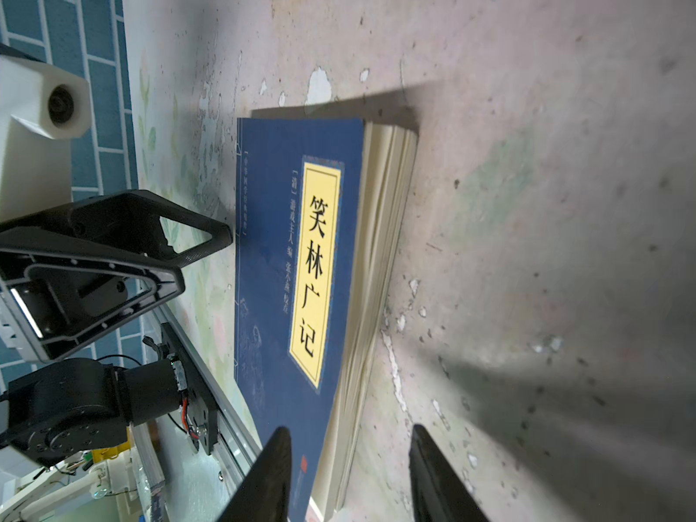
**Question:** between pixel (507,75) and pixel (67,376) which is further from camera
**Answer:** pixel (67,376)

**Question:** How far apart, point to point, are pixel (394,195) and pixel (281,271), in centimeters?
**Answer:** 7.2 centimeters

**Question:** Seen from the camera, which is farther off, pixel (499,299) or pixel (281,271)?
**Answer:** pixel (281,271)

